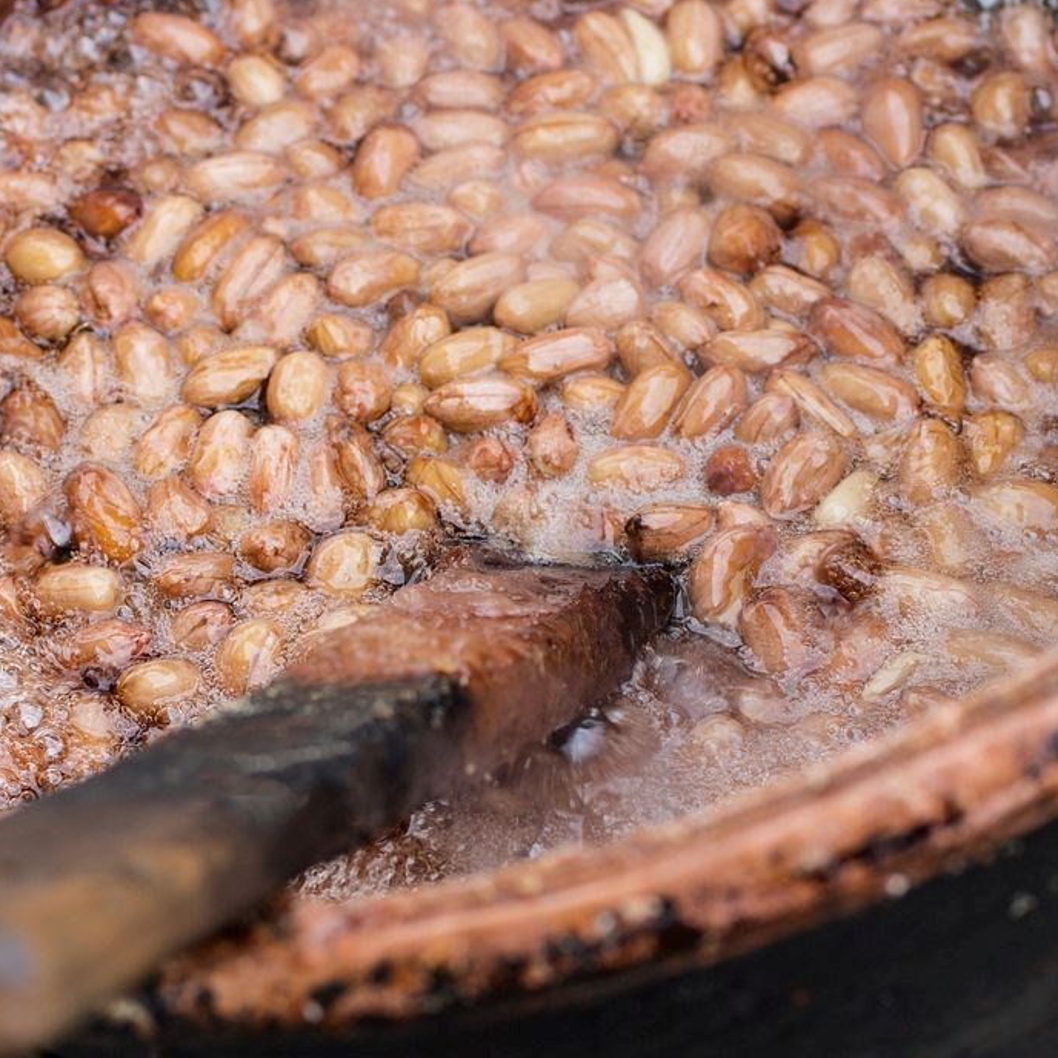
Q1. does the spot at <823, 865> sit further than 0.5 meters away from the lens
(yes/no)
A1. No

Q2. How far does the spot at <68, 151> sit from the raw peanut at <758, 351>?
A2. Approximately 0.112 meters

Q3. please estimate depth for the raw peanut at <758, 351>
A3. Approximately 0.374 meters

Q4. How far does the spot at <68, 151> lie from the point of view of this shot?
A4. Approximately 0.399 meters

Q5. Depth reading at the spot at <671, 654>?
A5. Approximately 0.343 meters

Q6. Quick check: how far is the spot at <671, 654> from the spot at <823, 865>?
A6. Approximately 0.113 meters

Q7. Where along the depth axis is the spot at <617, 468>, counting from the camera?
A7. Approximately 0.362 meters

